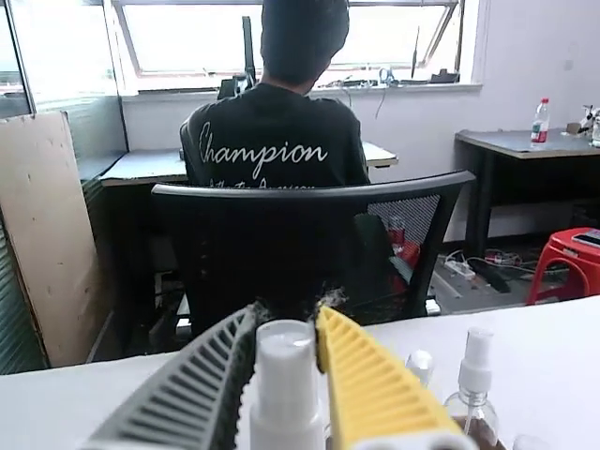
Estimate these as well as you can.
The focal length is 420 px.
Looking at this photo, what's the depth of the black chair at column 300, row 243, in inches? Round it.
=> 25 inches
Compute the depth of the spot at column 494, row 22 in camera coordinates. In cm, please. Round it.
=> 195 centimeters
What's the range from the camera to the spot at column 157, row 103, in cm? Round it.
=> 187 centimeters
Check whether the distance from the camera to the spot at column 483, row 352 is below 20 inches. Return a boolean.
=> True
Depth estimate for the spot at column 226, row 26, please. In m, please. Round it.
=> 1.85 meters
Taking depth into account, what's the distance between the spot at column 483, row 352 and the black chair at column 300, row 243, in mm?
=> 348 millimeters
